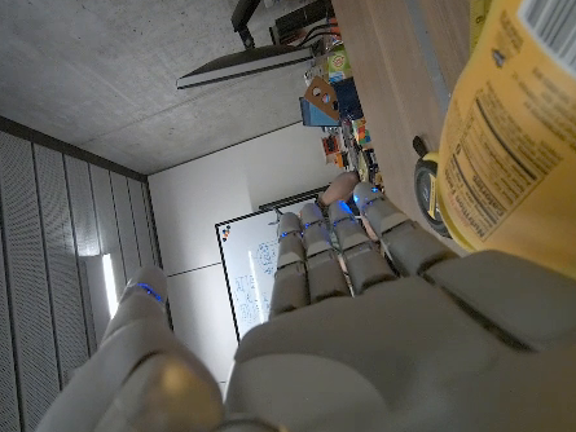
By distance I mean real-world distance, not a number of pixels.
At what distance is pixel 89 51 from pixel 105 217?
1.091 m

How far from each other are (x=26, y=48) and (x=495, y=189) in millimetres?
1598

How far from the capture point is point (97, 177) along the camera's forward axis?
6.329ft

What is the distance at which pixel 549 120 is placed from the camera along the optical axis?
8.8cm

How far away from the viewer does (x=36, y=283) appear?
51.60 inches

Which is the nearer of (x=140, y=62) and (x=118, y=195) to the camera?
(x=140, y=62)

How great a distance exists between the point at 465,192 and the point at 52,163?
83.02 inches

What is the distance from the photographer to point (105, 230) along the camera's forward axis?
6.130ft

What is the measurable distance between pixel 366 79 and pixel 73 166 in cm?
200.0

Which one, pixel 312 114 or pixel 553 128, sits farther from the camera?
pixel 312 114

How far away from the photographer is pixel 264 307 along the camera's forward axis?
6.524ft

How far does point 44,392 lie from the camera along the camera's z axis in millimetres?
1216

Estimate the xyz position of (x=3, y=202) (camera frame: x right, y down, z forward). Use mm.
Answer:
(-1399, -62, 1246)

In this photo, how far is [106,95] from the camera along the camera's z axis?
4.721 ft

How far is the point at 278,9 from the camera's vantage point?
1.254 meters

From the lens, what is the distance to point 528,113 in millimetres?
93

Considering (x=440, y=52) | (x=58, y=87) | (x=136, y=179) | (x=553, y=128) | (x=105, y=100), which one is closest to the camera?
(x=553, y=128)

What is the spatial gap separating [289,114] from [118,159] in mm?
1382

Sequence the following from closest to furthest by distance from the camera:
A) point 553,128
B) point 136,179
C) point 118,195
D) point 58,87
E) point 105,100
point 553,128 → point 58,87 → point 105,100 → point 118,195 → point 136,179

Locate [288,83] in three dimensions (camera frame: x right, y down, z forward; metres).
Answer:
(-0.012, -0.777, 1.874)

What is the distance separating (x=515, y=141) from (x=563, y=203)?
0.070 feet

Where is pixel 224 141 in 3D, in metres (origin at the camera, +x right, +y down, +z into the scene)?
(-0.546, -0.575, 2.391)

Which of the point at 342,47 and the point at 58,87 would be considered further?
the point at 58,87
